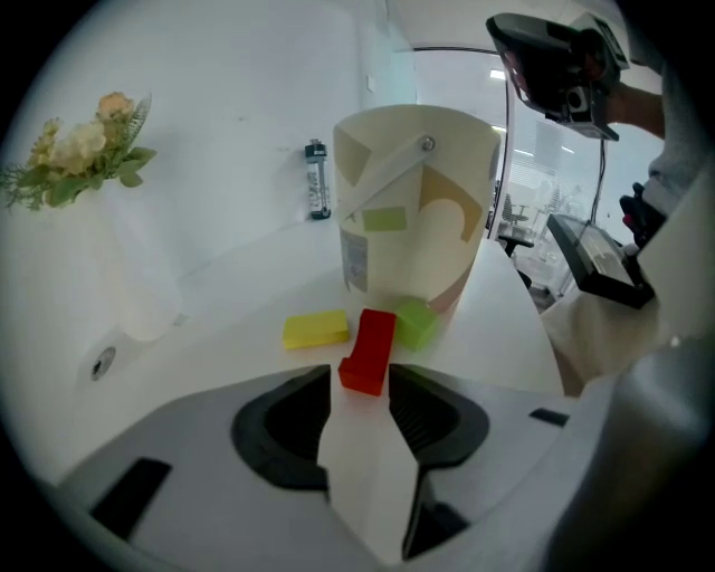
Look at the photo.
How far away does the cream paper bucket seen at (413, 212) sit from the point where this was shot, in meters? 0.117 meters
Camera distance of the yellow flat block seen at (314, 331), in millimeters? 147 millimeters
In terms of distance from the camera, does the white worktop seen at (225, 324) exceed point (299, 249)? no
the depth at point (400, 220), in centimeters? 12.4 centimeters
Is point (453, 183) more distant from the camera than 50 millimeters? yes
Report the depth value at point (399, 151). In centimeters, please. 9.5 centimeters
